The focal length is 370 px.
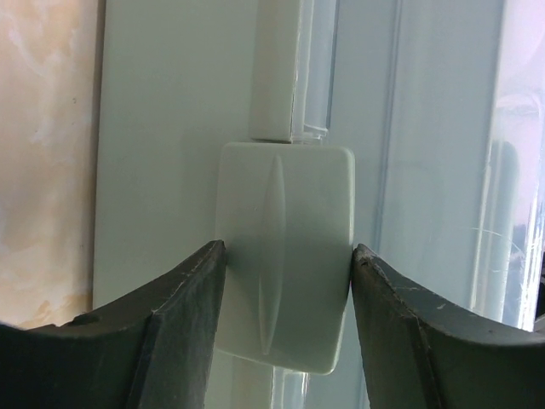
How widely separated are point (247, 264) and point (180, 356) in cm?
5.8

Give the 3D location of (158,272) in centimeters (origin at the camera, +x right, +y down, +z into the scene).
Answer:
(-5.6, 3.3, 18.2)

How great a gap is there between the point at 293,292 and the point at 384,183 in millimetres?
68

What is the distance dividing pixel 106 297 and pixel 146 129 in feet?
0.30

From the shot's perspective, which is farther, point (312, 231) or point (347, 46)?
point (347, 46)

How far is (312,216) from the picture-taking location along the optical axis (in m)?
0.14

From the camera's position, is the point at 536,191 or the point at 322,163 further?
the point at 536,191

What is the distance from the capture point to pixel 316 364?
0.454ft

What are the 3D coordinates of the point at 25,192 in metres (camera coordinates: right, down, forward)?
(-0.105, -0.005, 0.158)

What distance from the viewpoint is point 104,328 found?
6.4cm

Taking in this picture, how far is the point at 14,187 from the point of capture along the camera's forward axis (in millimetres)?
153

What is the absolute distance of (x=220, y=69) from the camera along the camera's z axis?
162 millimetres

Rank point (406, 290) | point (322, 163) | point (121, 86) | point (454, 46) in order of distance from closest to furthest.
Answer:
1. point (406, 290)
2. point (322, 163)
3. point (454, 46)
4. point (121, 86)

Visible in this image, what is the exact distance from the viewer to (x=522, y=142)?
16.1cm

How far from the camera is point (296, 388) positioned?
0.559ft

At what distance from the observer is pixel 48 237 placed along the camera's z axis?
17.1 centimetres

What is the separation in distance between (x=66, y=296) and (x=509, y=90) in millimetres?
231

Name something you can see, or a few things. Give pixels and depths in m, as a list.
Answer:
- green latch (288, 221): 0.138 m
